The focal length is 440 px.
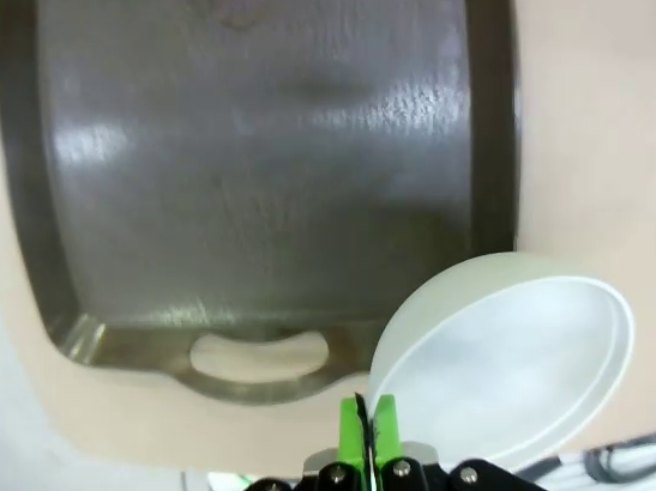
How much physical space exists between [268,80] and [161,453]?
0.959 ft

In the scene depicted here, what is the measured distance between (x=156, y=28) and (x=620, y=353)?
10.61 inches

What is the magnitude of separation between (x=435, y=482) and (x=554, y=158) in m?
0.193

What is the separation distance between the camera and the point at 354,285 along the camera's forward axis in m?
0.246

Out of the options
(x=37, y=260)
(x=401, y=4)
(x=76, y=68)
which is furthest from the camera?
(x=37, y=260)

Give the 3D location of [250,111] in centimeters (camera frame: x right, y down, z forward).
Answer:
(-4.1, -7.0, 21.9)

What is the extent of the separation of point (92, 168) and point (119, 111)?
0.129ft

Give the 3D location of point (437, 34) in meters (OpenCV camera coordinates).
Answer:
(0.054, -0.107, 0.197)

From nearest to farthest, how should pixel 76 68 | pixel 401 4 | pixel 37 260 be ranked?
1. pixel 401 4
2. pixel 76 68
3. pixel 37 260

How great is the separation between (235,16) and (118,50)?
7.2 centimetres

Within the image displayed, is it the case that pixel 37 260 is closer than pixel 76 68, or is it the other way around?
pixel 76 68

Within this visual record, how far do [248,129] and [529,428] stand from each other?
19.8cm

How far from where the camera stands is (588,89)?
0.202 m

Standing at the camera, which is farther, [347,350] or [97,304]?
[97,304]

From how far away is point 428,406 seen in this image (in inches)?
6.42

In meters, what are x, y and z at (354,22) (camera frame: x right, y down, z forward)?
(0.012, -0.113, 0.199)

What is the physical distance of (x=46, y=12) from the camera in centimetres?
20.3

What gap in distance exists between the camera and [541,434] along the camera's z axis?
0.513 ft

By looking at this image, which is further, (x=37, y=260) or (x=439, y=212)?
(x=37, y=260)

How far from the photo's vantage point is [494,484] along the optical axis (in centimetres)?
8.4

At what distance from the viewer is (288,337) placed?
0.256 meters

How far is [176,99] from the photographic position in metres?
0.219

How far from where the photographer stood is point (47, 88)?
22.0cm
